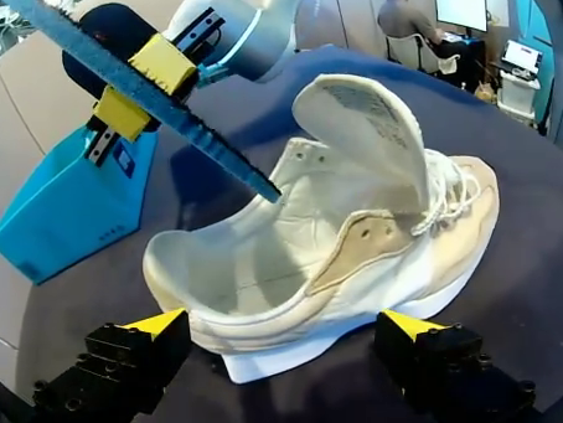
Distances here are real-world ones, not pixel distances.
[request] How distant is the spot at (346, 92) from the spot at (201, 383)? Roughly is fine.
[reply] 23 cm
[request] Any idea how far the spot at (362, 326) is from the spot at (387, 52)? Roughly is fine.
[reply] 233 cm
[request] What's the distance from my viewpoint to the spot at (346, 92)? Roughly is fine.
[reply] 10 cm
